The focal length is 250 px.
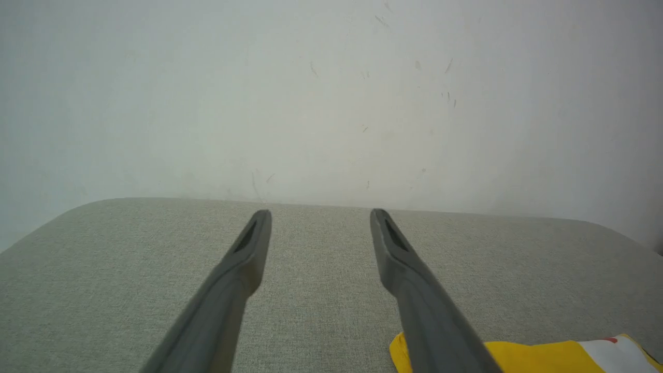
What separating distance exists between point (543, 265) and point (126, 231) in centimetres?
57.4

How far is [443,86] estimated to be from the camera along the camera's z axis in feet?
1.69

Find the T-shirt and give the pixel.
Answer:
[544, 355]

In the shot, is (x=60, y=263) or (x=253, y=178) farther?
(x=253, y=178)

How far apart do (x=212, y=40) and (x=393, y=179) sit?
46.7 cm

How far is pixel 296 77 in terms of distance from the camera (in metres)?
0.49

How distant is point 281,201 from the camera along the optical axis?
0.61 metres

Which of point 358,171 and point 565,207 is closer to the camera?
point 358,171

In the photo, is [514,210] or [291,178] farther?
[514,210]

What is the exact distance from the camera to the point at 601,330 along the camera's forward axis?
245 millimetres

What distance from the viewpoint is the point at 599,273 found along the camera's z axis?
1.103 feet

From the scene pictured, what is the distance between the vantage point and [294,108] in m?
0.52

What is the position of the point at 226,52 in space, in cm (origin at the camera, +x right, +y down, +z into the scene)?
(-19.6, -24.0, 46.6)

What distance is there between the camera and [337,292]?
0.26 m

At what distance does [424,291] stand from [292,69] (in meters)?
0.50

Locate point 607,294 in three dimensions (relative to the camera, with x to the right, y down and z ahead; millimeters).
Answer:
(344, 142, 296)

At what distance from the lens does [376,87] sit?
508 mm

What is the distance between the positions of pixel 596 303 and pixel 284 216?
0.42 metres
